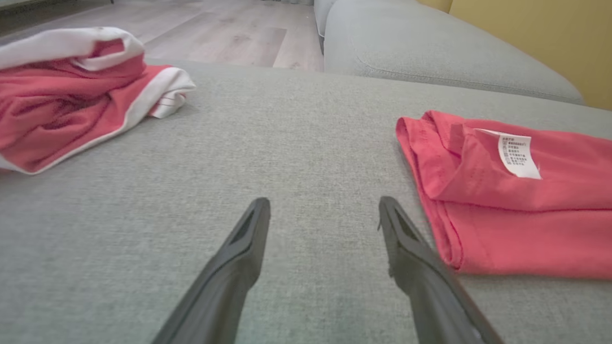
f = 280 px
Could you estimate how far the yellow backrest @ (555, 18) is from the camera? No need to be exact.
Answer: about 73 centimetres
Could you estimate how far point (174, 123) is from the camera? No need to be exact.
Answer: about 23 centimetres
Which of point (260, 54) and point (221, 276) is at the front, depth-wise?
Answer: point (221, 276)
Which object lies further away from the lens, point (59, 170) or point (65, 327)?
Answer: point (59, 170)
